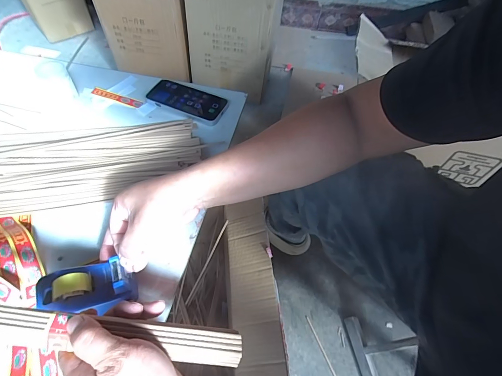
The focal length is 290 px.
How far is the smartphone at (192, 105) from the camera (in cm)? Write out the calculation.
Opposite edges: (151, 88), (222, 113)
Real size across the view ~ 15.1 cm
Size in the image = sqrt((222 - 151)**2 + (113 - 88)**2) = 75 px
Depth = focal length * real size / size in the image = 290 * 15.1 / 75 = 58.4 cm
